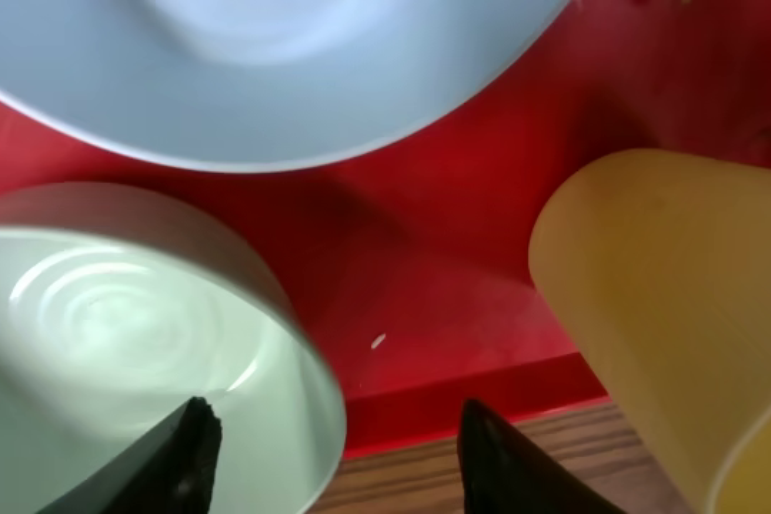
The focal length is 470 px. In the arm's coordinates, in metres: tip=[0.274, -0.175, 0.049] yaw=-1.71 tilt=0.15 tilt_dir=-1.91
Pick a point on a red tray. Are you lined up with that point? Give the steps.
Red tray: pixel (387, 233)
Going straight down, the gripper lands at: (310, 282)
Gap right in the image ~ 0.024 m
Gap up in the image ~ 0.015 m
Image right, in the arm's axes = (cos(yaw), sin(yaw)) = (cos(-1.71), sin(-1.71)) = (-0.139, -0.990)
Image up, in the arm's axes = (-sin(yaw), cos(yaw)) = (0.990, -0.139)
Move = gap right * image right + gap up * image up = 0.024 * (-0.139, -0.990) + 0.015 * (0.990, -0.139) = (0.012, -0.026) m
Goal = tip + move = (0.274, -0.175) + (0.012, -0.026) = (0.286, -0.201) m
Distance to move = sqrt(0.012**2 + (-0.026)**2) = 0.029 m
Lined up (within 0.02 m)? 0.029 >= 0.02, so no
